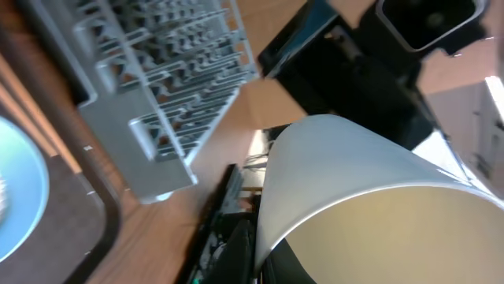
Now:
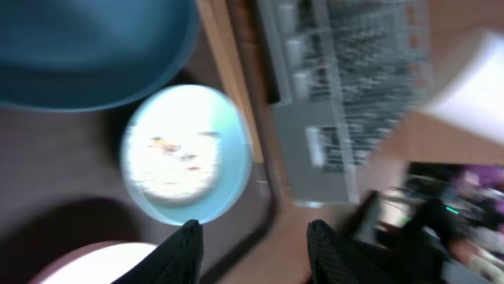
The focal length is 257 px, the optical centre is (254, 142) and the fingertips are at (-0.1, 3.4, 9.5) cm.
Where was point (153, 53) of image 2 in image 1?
out of view
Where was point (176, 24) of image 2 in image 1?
out of view
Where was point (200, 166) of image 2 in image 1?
out of view
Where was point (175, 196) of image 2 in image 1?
out of view
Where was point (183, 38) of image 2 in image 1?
out of view
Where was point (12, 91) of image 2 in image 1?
out of view
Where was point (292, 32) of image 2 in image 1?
[73, 19]
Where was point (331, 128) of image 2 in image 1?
[153, 117]
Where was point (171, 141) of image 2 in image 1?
out of view
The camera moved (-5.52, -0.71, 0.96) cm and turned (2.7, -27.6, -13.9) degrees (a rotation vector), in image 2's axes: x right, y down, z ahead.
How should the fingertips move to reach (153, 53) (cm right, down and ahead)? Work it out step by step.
Match in image 1: out of view, so can't triangulate
Estimated depth ≈ 21.7 cm
Right of the camera = (x - centre x) * depth / focal length = (153 - 254) * 21.7 / 257 = -8.5 cm
Down from the camera = (y - centre y) * depth / focal length = (53 - 142) * 21.7 / 257 = -7.5 cm
From the fingertips = (right, down, depth) - fingertips = (-8.5, -7.5, 21.7) - (-0.1, 3.4, 9.5) = (-8.4, -10.9, 12.2) cm
If I closed now, would that point be between the fingertips? no
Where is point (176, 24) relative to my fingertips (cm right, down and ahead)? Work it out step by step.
Match in image 1: out of view, so can't triangulate
Estimated depth ≈ 22.1 cm
Right of the camera = (x - centre x) * depth / focal length = (176 - 254) * 22.1 / 257 = -6.7 cm
Down from the camera = (y - centre y) * depth / focal length = (24 - 142) * 22.1 / 257 = -10.1 cm
From the fingertips = (right, down, depth) - fingertips = (-6.7, -10.1, 22.1) - (-0.1, 3.4, 9.5) = (-6.6, -13.5, 12.6) cm
If I closed now, would that point be between the fingertips? no
